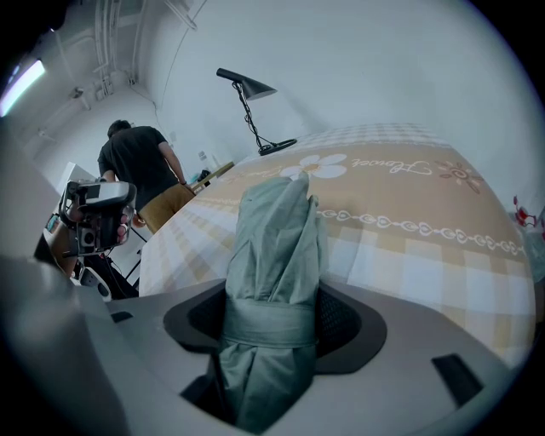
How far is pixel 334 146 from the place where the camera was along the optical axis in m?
0.360

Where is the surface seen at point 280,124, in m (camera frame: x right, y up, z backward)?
(0.067, 0.631, -0.792)

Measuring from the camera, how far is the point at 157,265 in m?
0.263

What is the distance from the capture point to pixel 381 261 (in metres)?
0.095

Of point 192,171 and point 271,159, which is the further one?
point 192,171

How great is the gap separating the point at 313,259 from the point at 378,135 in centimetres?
47.5

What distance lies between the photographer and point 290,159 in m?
0.416

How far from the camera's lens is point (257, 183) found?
1.214 feet

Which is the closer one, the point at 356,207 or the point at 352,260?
the point at 352,260

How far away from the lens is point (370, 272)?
0.094 meters

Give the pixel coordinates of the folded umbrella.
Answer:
(277, 248)

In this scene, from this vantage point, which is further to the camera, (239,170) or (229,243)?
(239,170)

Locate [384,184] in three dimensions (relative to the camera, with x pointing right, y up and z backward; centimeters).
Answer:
(17.8, 4.7, -16.0)

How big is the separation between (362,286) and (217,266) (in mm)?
187

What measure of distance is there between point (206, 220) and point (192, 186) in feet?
4.036

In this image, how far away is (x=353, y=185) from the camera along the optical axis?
190 millimetres

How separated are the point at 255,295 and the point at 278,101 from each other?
3.241ft

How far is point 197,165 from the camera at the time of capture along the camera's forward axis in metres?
1.922
